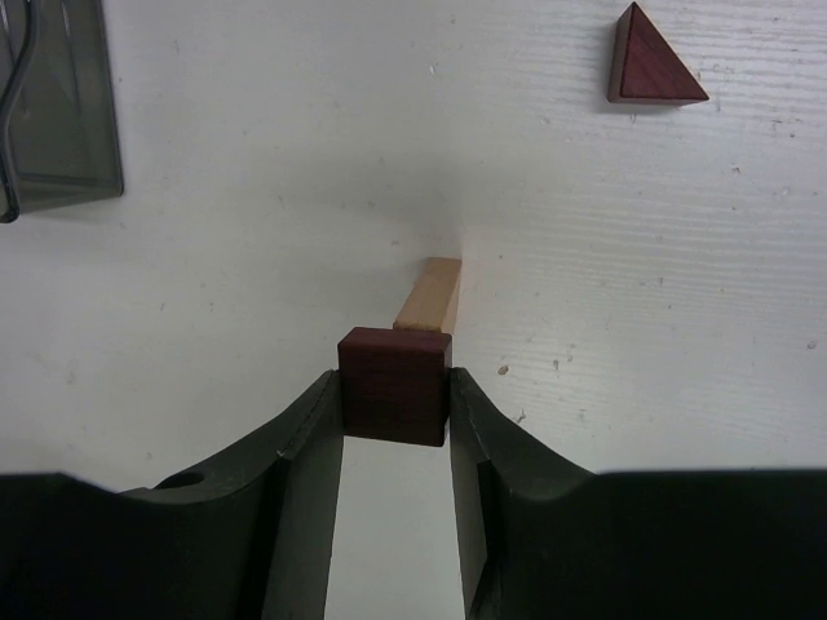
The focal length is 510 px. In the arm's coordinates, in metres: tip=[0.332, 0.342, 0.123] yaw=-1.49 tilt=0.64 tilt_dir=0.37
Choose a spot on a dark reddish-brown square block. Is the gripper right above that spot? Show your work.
Dark reddish-brown square block: at (397, 385)
Spot straight below the gripper: (398, 379)
Offset right in the image ≈ 0.002 m
Offset up in the image ≈ 0.002 m
Image right, in the arm's axes = (cos(yaw), sin(yaw)) = (cos(-1.49), sin(-1.49)) = (0.081, -0.997)
Image up, in the arm's axes = (-sin(yaw), cos(yaw)) = (0.997, 0.081)
Move = offset right · image right + offset up · image up = 0.002 · (0.081, -0.997) + 0.002 · (0.997, 0.081) = (0.002, -0.002) m
New position = tip + move = (0.332, 0.342) + (0.002, -0.002) = (0.334, 0.340) m
Length of the move = √(0.002² + (-0.002)²) = 0.003 m
Lined up (within 0.02 m)? 0.003 < 0.02, so yes
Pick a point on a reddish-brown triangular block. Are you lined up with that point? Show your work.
Reddish-brown triangular block: at (653, 66)
Spot straight below the gripper: (398, 379)
Offset right in the image ≈ 0.074 m
Offset up in the image ≈ 0.091 m
Image right, in the arm's axes = (cos(yaw), sin(yaw)) = (cos(-1.49), sin(-1.49)) = (0.081, -0.997)
Image up, in the arm's axes = (-sin(yaw), cos(yaw)) = (0.997, 0.081)
Move = offset right · image right + offset up · image up = 0.074 · (0.081, -0.997) + 0.091 · (0.997, 0.081) = (0.097, -0.066) m
New position = tip + move = (0.332, 0.342) + (0.097, -0.066) = (0.429, 0.276) m
Length of the move = √(0.097² + (-0.066)²) = 0.117 m
Lined up (within 0.02 m)? 0.117 ≥ 0.02, so no
